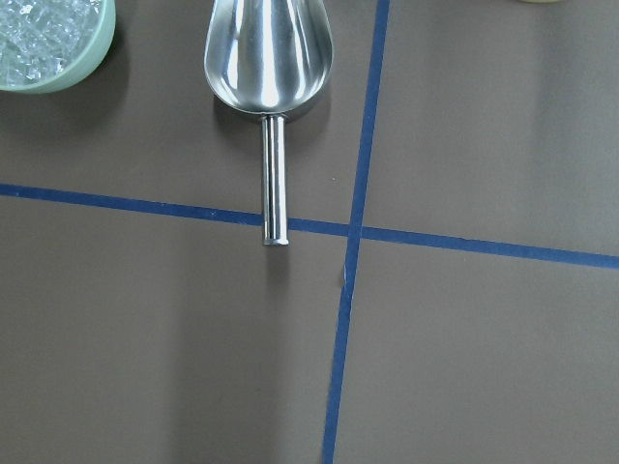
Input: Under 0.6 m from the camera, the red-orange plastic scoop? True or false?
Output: can't see any red-orange plastic scoop
